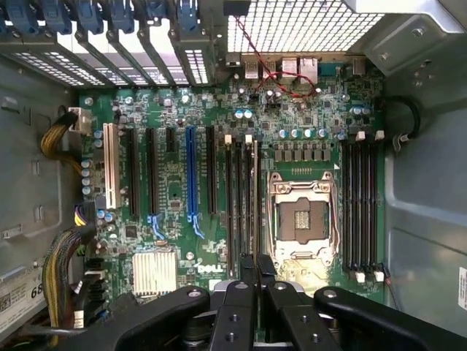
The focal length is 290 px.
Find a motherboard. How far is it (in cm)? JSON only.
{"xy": [201, 177], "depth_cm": 30.5}
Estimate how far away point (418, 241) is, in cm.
26.0
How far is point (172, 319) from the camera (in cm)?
9.0
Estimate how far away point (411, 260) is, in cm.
27.0
